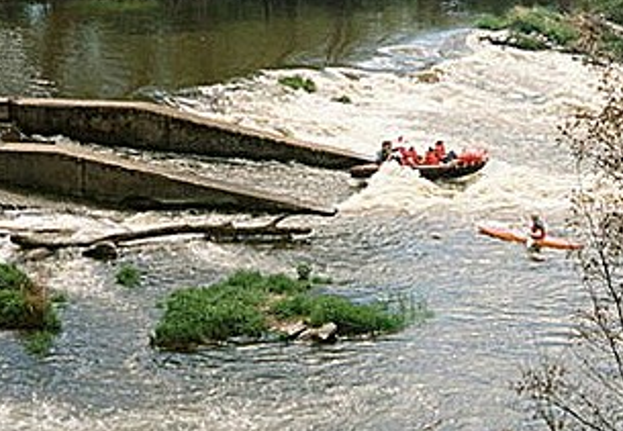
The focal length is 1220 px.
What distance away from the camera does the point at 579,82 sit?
33.4 m

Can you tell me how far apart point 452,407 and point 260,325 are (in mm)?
3287

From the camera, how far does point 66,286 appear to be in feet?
58.6

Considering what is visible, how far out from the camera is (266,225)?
20624mm

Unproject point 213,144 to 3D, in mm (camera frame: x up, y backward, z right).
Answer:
(1482, -25431, -2016)

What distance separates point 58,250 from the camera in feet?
63.1

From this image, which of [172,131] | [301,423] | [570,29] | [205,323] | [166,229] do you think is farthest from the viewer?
[570,29]

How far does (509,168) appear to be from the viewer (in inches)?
950

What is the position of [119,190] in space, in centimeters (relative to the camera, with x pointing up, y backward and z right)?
(45, -2225, -343)

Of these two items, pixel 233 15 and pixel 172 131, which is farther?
pixel 233 15

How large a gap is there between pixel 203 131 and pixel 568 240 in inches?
356

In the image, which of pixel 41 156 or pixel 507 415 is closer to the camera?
pixel 507 415

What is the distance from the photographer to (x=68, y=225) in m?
20.5

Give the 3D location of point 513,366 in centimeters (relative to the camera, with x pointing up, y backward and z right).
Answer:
(-187, -1500, 250)

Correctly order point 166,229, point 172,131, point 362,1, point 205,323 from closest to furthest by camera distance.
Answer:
point 205,323
point 166,229
point 172,131
point 362,1

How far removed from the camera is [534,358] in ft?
49.8

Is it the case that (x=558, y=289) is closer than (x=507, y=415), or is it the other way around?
(x=507, y=415)

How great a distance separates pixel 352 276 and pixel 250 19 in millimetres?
27686

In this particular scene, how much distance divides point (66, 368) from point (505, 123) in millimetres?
15854

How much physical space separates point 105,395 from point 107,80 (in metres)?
18.7

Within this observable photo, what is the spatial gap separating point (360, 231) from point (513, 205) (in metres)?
2.99

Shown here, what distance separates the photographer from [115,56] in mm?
36097

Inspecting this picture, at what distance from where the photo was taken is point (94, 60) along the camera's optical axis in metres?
35.4
